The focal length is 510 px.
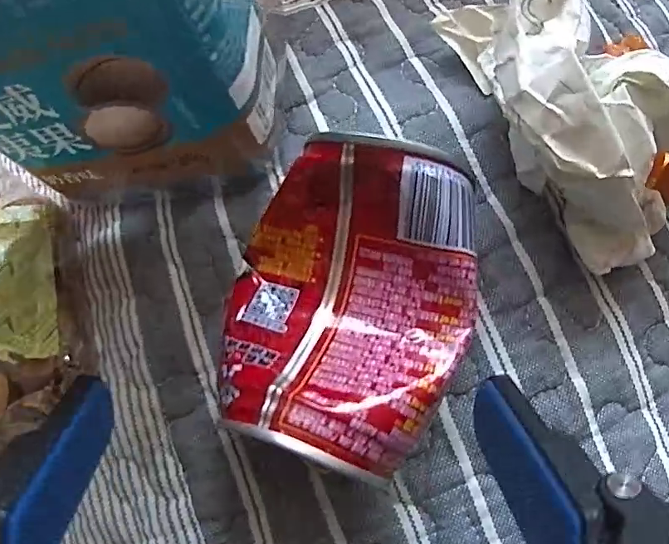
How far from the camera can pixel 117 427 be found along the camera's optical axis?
0.495ft

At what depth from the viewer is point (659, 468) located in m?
0.133

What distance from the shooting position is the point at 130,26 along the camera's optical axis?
0.305ft

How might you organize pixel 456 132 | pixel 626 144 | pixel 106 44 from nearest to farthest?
pixel 106 44 → pixel 626 144 → pixel 456 132

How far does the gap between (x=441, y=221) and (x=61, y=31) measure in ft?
0.320

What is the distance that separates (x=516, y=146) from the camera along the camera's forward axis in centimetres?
15.8

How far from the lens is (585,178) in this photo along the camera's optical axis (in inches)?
4.96

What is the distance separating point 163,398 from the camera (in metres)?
0.155

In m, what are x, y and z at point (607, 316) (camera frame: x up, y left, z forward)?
(-0.015, -0.090, 0.150)

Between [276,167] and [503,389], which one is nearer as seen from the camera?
[503,389]

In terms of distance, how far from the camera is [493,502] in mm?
137

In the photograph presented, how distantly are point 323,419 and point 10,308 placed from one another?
108mm

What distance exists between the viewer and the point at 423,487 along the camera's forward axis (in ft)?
0.463

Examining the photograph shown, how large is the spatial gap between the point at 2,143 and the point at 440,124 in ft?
0.476

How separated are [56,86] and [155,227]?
0.074 meters

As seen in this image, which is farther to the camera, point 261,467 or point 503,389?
point 261,467

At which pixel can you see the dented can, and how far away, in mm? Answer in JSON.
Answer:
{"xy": [355, 306], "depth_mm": 116}

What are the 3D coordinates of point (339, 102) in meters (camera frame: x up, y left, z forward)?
(0.062, -0.003, 0.180)
